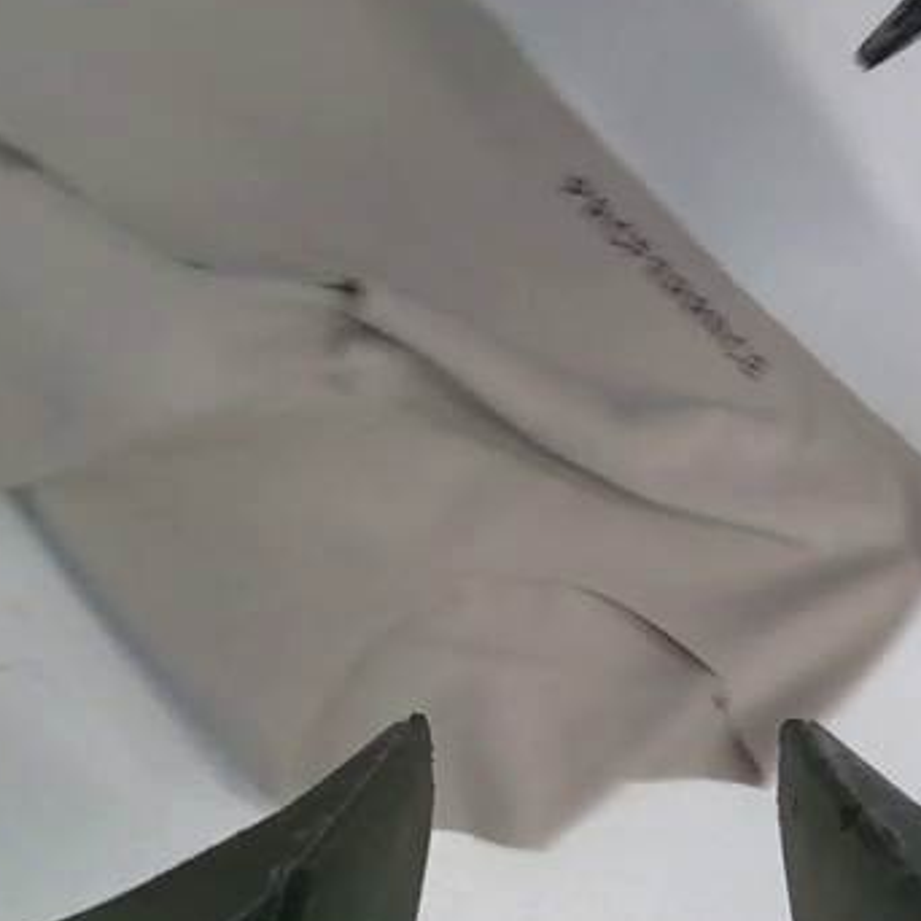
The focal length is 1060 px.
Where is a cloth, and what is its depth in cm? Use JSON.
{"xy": [241, 262], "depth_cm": 23.9}
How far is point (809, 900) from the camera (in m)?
0.125
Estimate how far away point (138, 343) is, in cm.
22.9
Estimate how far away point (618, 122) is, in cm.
28.5
